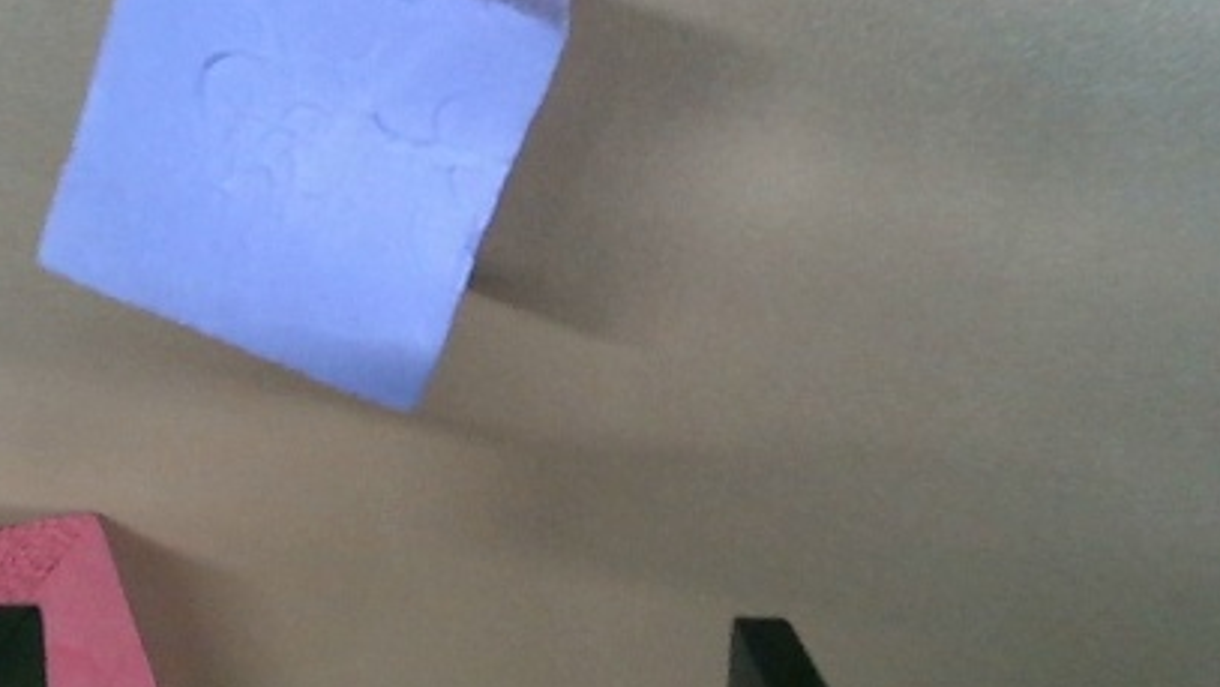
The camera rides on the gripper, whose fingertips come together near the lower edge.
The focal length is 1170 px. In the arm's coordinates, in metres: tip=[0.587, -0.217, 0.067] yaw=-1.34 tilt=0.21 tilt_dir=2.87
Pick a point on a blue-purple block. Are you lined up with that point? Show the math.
Blue-purple block: pixel (322, 76)
Where the gripper would land: (448, 447)
Offset right in the image ≈ -0.008 m
Offset up in the image ≈ 0.082 m
Image right, in the arm's axes = (cos(yaw), sin(yaw)) = (cos(-1.34), sin(-1.34)) = (0.229, -0.973)
Image up, in the arm's axes = (-sin(yaw), cos(yaw)) = (0.973, 0.229)
Move = offset right × image right + offset up × image up = -0.008 × (0.229, -0.973) + 0.082 × (0.973, 0.229) = (0.078, 0.027) m
Goal = tip + move = (0.587, -0.217) + (0.078, 0.027) = (0.665, -0.190) m
Distance to move = √(0.078² + 0.027²) = 0.083 m
Lined up (within 0.02 m)? 0.083 ≥ 0.02, so no
